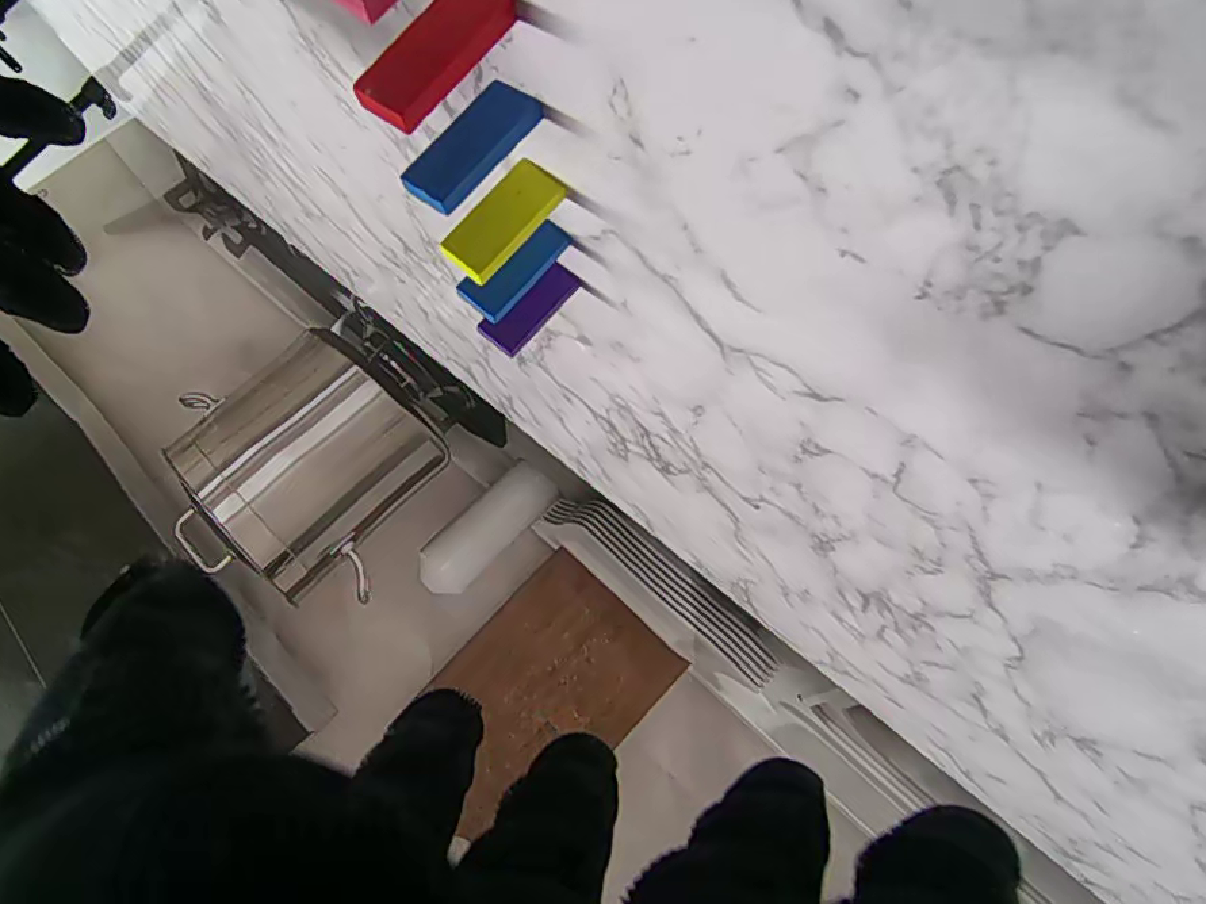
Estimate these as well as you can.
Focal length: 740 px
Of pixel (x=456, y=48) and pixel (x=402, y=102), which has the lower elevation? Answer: pixel (x=456, y=48)
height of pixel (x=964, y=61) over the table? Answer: 0.000 m
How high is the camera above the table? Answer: 0.109 m
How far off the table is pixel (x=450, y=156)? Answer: 0.028 m
